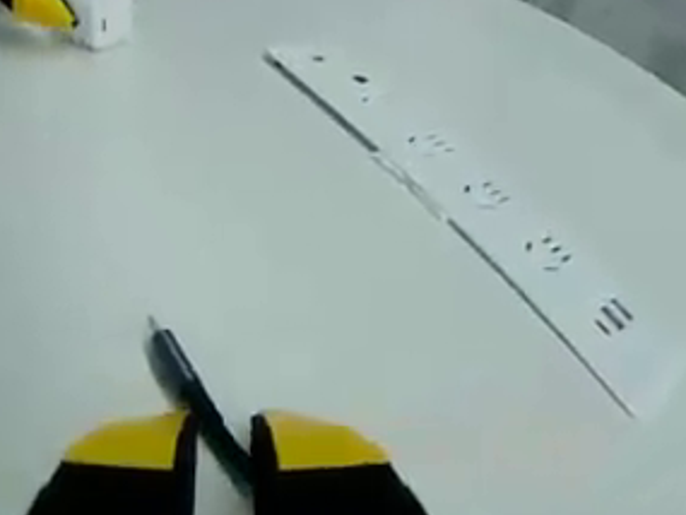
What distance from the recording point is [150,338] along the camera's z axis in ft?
0.471

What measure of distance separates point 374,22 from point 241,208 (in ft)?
1.035

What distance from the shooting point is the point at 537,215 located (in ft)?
0.807

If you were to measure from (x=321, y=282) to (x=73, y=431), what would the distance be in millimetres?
97

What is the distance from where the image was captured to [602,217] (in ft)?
0.866

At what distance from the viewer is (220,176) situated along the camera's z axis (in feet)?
0.691

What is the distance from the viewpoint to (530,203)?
0.833ft

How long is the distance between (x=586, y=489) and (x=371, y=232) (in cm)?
12.9

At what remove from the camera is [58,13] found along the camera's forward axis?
0.254 metres

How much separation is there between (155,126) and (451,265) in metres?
0.152

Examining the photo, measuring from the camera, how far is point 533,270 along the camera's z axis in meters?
0.213

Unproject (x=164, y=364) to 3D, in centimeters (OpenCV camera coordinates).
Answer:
(-5.0, 3.2, 13.8)

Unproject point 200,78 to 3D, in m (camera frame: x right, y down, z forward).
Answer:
(-0.081, -0.105, 0.277)

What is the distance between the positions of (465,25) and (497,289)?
41.8 centimetres

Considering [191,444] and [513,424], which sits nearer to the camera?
[191,444]

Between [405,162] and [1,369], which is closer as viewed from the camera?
[1,369]

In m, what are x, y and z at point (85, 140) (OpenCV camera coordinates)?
(-0.117, -0.053, 0.207)

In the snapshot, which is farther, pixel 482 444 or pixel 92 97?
pixel 92 97

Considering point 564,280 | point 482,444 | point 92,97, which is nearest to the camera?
point 482,444

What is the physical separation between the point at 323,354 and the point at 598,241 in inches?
6.64

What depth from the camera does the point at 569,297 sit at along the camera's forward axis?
0.205m

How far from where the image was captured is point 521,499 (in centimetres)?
13.3

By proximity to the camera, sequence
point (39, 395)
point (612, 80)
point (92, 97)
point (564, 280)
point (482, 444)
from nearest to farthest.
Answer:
point (39, 395)
point (482, 444)
point (564, 280)
point (92, 97)
point (612, 80)
